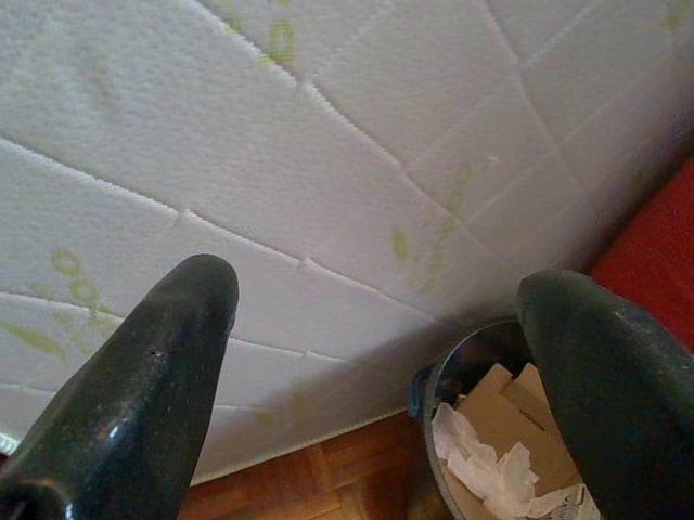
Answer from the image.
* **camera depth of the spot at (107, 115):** 22 cm
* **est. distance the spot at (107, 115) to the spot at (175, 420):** 21 cm
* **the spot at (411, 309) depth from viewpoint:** 48 cm
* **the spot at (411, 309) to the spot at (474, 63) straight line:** 28 cm
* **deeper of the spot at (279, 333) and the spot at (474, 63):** the spot at (279, 333)
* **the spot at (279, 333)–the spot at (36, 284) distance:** 20 cm
